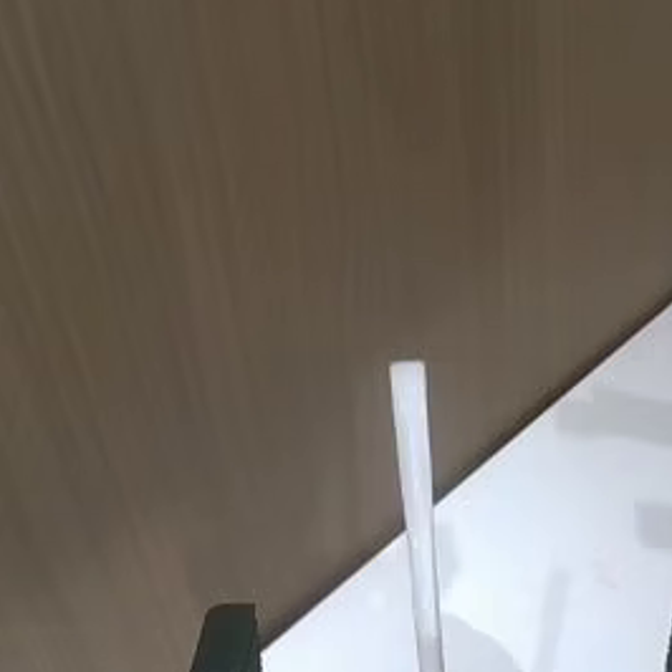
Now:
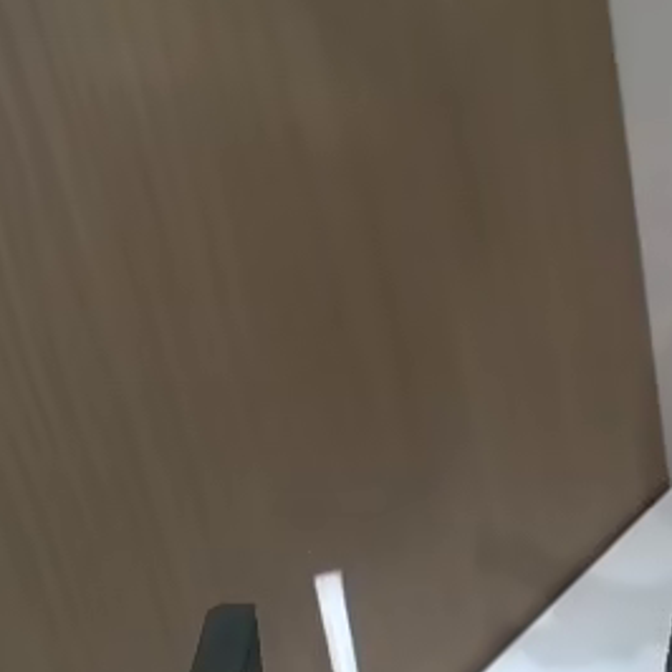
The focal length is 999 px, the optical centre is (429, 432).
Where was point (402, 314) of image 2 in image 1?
[491, 12]
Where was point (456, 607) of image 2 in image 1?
[494, 367]
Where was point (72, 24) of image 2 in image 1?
out of view
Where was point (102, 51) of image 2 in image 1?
out of view
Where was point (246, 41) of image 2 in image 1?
out of view
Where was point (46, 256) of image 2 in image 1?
out of view
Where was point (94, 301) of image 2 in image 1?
out of view
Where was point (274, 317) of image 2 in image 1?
out of view
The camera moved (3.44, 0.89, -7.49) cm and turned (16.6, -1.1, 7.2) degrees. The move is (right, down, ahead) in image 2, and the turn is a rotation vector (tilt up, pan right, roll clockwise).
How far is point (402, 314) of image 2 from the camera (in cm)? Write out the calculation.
Match in image 1: (491, 12)
Lens distortion: small
Without the rotation = (491, 12) rotated by (-16.6, 1.1, -7.2) degrees = (473, 317)
Shift in x = 473 - 402 = 71 px
Pixels from centre = 473 - 429 = 44 px
Depth = (focal length × move right - pixels from centre × move ahead) / shift = (999 × 3.44 - 44 × (-7.49)) / 71 = (3436.56 - (-329.56)) / 71 = 3766.12 / 71 = 53.0 cm
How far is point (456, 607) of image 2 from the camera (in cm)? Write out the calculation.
Match in image 1: (494, 367)
Lens distortion: small
Without the rotation = (494, 367) rotated by (-16.6, 1.1, -7.2) degrees = (525, 651)
Shift in x = 525 - 456 = 69 px
Pixels from centre = 525 - 429 = 96 px
Depth = (focal length × move right - pixels from centre × move ahead) / shift = (999 × 3.44 - 96 × (-7.49)) / 69 = (3436.56 - (-719.04)) / 69 = 4155.6 / 69 = 60.2 cm
